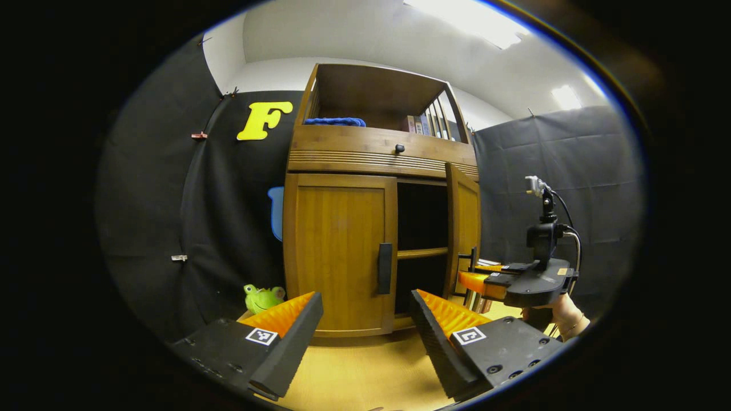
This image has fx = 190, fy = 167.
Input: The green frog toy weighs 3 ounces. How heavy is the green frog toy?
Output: 3 ounces
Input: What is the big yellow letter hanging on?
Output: the black curtain-like wall covering
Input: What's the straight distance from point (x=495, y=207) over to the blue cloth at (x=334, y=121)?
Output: 1.265 metres
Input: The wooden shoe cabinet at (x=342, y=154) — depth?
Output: 0.448 metres
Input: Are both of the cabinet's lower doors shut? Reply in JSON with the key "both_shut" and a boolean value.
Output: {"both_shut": false}
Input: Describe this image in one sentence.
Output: A fisheye view past two gripper jaws with orange pads shows a wooden cabinet in a room with black-covered walls, with a yellow letter and a green frog toy to the left and another gripper device to the right.
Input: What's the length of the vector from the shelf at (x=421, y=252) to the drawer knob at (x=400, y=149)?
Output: 0.329 metres
